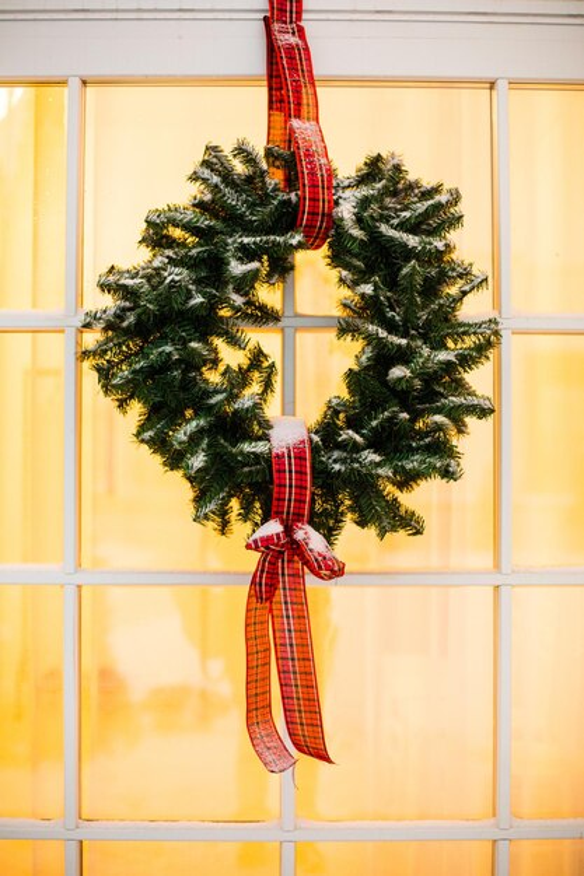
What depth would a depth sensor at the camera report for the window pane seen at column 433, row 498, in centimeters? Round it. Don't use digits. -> One hundred thirty-two centimetres.
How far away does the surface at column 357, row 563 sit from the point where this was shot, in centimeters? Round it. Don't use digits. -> One hundred thirty-three centimetres.
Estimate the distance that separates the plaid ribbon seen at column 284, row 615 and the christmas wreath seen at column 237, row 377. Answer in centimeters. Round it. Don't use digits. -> Twenty-nine centimetres.
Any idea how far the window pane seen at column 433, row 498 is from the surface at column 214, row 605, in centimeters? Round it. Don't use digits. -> Thirty-three centimetres.
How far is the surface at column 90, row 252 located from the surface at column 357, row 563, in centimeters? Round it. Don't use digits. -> Fifty-five centimetres.
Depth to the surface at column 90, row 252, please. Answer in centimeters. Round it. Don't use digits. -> One hundred thirty-three centimetres.
